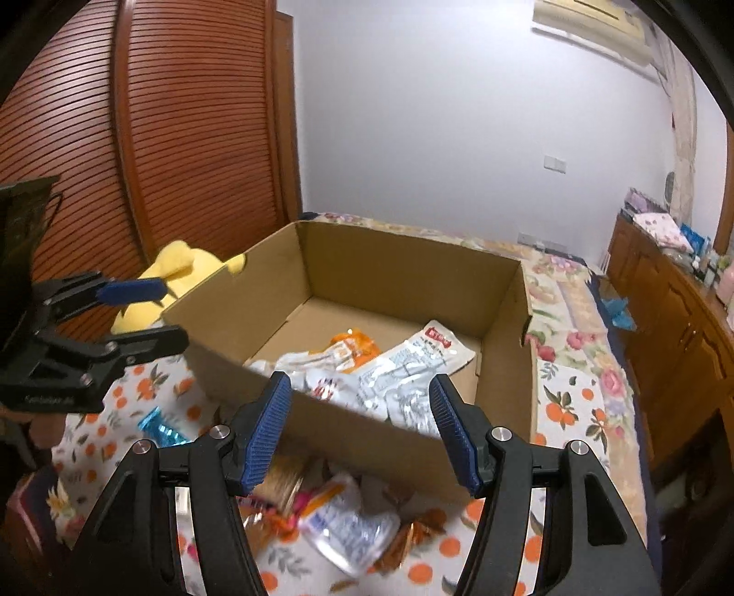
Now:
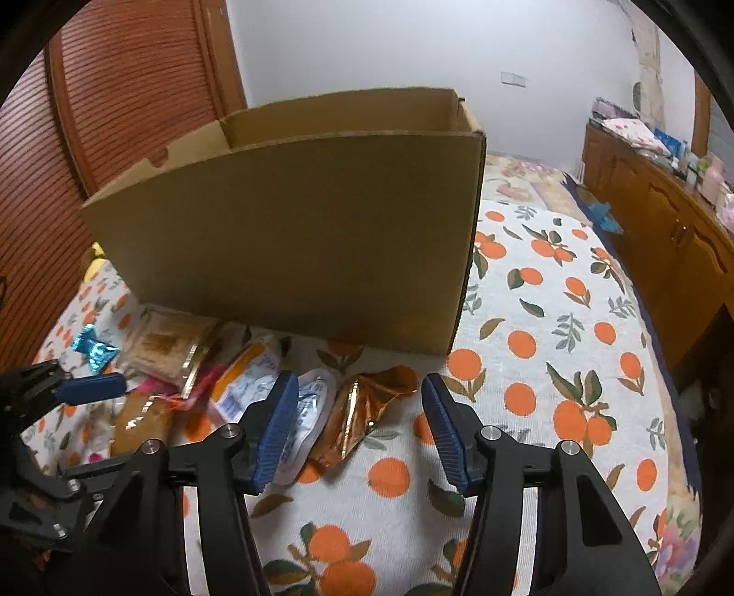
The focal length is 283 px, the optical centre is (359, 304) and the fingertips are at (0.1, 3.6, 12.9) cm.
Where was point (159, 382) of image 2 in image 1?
[262, 501]
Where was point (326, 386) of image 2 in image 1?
[392, 522]
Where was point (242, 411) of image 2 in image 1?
[329, 530]
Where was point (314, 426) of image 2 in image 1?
[381, 544]
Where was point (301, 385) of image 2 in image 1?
[376, 521]
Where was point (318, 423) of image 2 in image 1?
[384, 544]
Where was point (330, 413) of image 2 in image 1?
[393, 540]
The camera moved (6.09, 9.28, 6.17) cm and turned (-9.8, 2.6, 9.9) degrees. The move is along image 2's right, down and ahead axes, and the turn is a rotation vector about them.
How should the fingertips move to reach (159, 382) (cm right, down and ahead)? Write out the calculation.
In image 1: (262, 501)
Lens distortion: too large to triangulate
Depth by eye ≈ 15.4 cm
Right of the camera ≈ -13.8 cm
Down from the camera ≈ 5.4 cm
Offset = (right, down, depth) - fingertips = (-13.8, 5.4, 15.4) - (0.1, 3.6, 12.9) = (-13.9, 1.8, 2.5) cm
Between the fingers? no
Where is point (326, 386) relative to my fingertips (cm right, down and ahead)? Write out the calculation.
In image 1: (392, 522)
Lens distortion: too large to triangulate
Depth by eye ≈ 13.6 cm
Right of the camera ≈ -1.6 cm
Down from the camera ≈ 4.1 cm
Offset = (right, down, depth) - fingertips = (-1.6, 4.1, 13.6) - (0.1, 3.6, 12.9) = (-1.7, 0.5, 0.7) cm
Between the fingers? maybe
